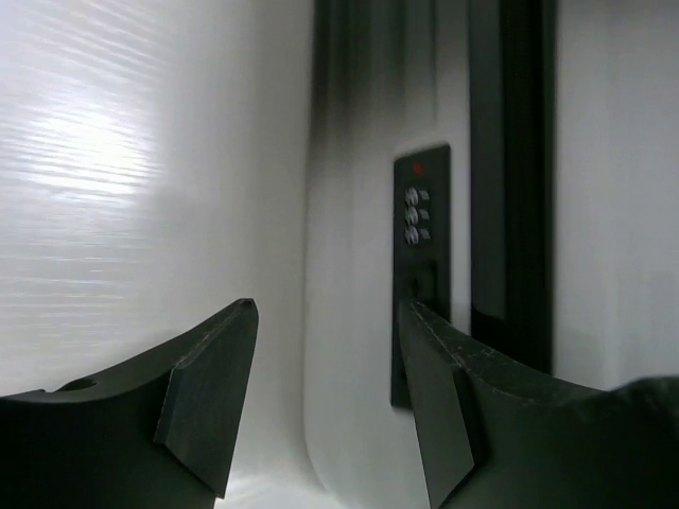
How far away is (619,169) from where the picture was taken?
0.110 metres

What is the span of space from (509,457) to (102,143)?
6.20 inches

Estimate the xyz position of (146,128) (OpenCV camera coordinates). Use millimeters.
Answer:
(-75, -51, 159)

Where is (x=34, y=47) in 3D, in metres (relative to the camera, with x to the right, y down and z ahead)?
(-0.101, -0.070, 0.134)

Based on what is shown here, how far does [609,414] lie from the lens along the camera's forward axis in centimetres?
3.8

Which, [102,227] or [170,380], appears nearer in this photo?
[170,380]

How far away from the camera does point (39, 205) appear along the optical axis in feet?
0.436

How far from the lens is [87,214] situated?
143mm

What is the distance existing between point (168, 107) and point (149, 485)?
0.466ft

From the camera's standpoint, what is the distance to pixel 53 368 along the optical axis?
134mm

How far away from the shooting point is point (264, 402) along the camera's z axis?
193 mm

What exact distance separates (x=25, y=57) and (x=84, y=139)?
0.028 metres

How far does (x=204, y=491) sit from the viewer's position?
0.095 m

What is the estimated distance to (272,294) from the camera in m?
0.198

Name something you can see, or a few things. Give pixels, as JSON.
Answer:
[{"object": "luggage", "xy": [350, 213]}, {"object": "narrow black lock panel", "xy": [421, 276]}]

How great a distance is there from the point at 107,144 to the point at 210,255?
0.056 meters

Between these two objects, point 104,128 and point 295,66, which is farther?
point 295,66

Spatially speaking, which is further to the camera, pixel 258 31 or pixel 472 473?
pixel 258 31
